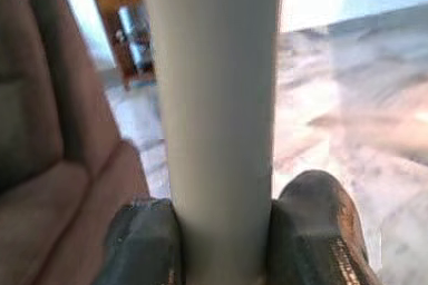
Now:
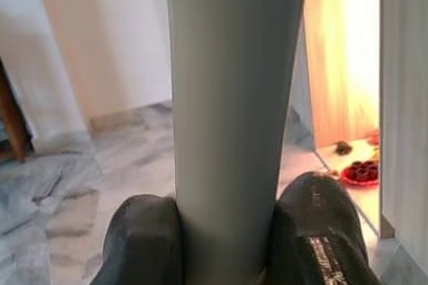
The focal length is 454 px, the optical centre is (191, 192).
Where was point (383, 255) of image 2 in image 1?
out of view
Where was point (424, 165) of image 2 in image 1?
out of view
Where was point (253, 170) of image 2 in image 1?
on the gripper
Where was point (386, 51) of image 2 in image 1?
out of view
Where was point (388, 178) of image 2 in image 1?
out of view
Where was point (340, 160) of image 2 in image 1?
out of view
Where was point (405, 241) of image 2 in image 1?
out of view
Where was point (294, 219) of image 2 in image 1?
on the gripper
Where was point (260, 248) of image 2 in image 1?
on the gripper
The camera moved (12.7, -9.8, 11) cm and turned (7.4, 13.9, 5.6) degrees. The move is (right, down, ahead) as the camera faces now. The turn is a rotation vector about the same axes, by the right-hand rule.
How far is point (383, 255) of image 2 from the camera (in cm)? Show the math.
In image 1: out of view, so can't triangulate
Depth by eye ~ 122.2 cm
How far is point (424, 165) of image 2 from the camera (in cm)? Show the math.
In image 1: out of view, so can't triangulate
Depth by eye ~ 95.2 cm
